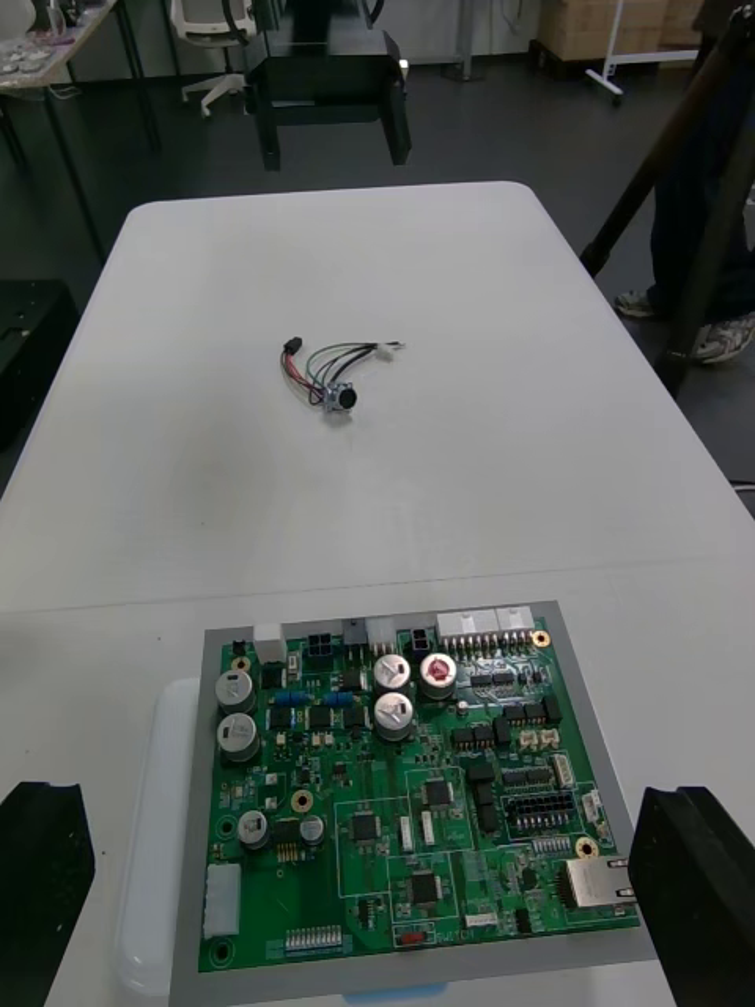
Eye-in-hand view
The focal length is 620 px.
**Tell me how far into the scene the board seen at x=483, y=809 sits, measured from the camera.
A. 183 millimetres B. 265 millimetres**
B

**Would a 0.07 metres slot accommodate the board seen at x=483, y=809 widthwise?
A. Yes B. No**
B

